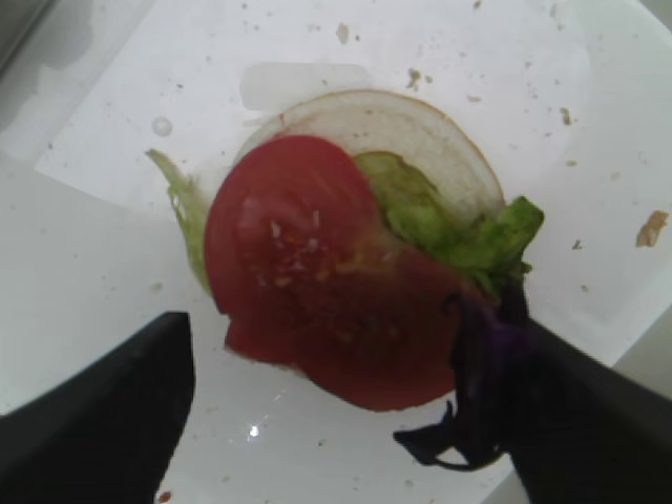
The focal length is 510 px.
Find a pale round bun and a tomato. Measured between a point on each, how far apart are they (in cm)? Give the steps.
Pale round bun: pixel (362, 121), depth ≈ 14.5 cm
Tomato: pixel (326, 296), depth ≈ 13.9 cm
Offset in the image plane ≈ 5.0 cm
Depth offset = 14.5 - 13.9 = 0.6 cm
Distance = √(offset in the image plane² + depth offset²) = √(5.0² + 0.6²) = 5.0 cm
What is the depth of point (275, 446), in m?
0.187
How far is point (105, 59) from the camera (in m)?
0.152
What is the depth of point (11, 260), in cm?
16.6
